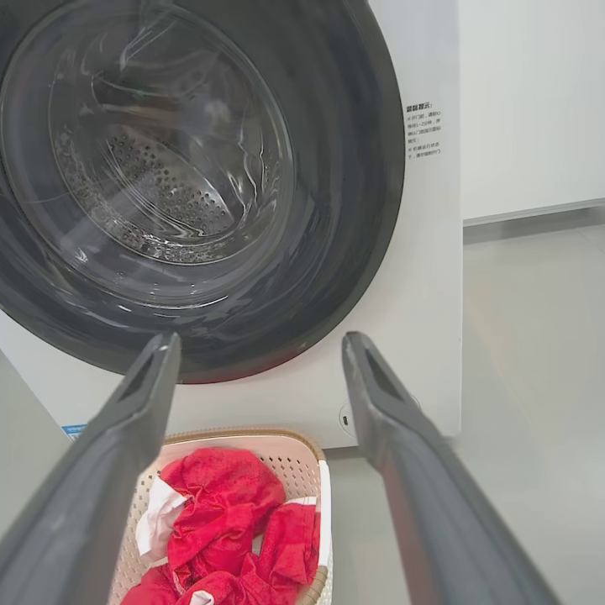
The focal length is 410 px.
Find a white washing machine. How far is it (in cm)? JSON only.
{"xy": [180, 156], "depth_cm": 44.8}
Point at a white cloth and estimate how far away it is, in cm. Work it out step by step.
Location: (165, 498)
Edge pixels: (144, 561), (170, 487)
Size in the image = √((170 − 144)² + (561 − 487)²) = 78 px
Physical size ≈ 9.1 cm
Depth = focal length × physical size / size in the image = 410 × 9.1 / 78 = 47.8 cm
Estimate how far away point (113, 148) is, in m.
0.443
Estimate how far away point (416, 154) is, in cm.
38.7
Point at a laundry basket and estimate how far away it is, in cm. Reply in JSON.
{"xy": [285, 448], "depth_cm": 52.2}
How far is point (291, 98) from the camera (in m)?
0.366
